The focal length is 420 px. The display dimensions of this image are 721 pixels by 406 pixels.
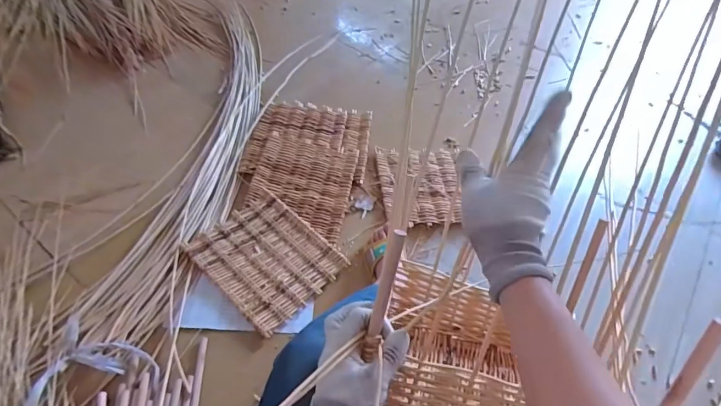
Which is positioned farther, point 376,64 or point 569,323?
point 376,64

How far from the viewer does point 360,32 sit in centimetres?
168.8

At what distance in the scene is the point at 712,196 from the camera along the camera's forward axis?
1.254 m

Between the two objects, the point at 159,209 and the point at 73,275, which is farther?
the point at 159,209

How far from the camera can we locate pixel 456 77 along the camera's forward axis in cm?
150.2

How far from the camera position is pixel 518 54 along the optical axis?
1.696m

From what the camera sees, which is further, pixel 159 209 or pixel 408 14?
pixel 408 14

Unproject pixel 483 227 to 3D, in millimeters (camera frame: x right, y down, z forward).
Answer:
(112, 22, 383)

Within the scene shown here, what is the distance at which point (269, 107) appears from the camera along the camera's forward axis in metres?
1.293

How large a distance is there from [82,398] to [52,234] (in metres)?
0.434

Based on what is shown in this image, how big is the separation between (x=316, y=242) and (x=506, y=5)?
4.437 feet

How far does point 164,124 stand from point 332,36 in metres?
0.720

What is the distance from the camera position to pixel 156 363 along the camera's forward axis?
827 mm

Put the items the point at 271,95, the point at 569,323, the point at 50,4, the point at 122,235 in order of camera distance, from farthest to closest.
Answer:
the point at 50,4
the point at 271,95
the point at 122,235
the point at 569,323

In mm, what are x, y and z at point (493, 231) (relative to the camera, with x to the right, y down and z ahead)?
(120, 26, 382)

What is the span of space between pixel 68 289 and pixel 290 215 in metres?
0.498

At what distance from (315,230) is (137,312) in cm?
42.3

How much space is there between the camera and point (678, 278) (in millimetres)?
1078

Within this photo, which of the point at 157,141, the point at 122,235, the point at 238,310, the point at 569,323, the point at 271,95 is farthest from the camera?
the point at 271,95

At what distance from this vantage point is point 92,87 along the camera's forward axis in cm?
119.9

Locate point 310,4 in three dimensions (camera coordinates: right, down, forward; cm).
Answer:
(-20.5, -81.6, 174.5)

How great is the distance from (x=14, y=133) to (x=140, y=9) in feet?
2.171

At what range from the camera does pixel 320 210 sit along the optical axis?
43.11 inches
